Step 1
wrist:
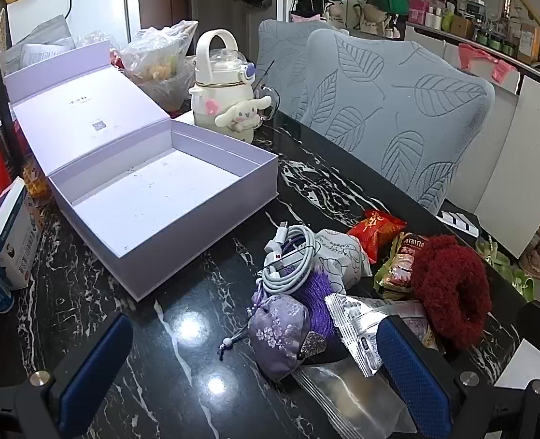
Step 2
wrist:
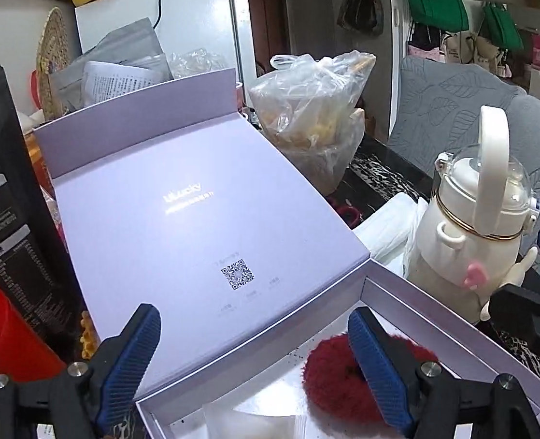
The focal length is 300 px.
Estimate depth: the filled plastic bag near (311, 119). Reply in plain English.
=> By my estimate, the filled plastic bag near (311, 119) is 13.4 in from the camera.
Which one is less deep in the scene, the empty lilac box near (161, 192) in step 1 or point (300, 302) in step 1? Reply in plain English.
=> Of the two, the empty lilac box near (161, 192) in step 1 and point (300, 302) in step 1, the one nearest the camera is point (300, 302) in step 1.
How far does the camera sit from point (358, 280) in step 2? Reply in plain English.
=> The z-distance from the camera to point (358, 280) in step 2 is 9.9 in.
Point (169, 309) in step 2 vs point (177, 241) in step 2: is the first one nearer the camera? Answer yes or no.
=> yes
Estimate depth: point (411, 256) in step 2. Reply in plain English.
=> The z-distance from the camera to point (411, 256) in step 2 is 9.7 in.
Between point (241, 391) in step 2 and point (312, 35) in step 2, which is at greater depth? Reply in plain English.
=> Of the two, point (241, 391) in step 2 and point (312, 35) in step 2, the farther is point (312, 35) in step 2.
